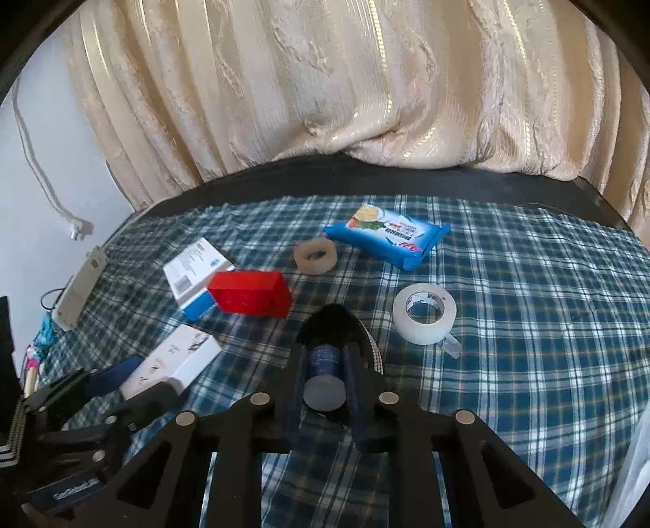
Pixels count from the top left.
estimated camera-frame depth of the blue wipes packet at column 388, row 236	7.9 in
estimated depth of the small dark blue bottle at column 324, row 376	4.0 in
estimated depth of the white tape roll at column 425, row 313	6.5 in
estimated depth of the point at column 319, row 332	5.9 in
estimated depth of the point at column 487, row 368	5.0 in
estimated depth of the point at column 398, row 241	7.6 in
